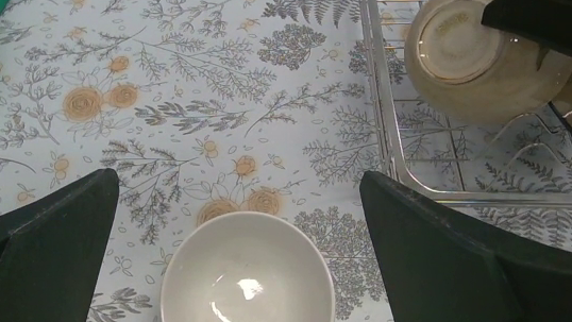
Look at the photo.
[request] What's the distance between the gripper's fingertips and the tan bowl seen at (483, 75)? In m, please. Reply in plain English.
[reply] roughly 0.215m
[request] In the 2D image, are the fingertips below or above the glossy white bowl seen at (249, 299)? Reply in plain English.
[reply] The fingertips appear above the glossy white bowl seen at (249, 299) in the 2D image.
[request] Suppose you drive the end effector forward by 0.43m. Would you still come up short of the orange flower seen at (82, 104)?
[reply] No
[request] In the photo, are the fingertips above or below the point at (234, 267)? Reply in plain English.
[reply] In the photo, the fingertips are above the point at (234, 267).
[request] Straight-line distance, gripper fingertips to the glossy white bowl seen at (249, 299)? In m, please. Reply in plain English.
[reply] Estimated at 0.218m.
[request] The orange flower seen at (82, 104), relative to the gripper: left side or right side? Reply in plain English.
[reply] Easy: left.
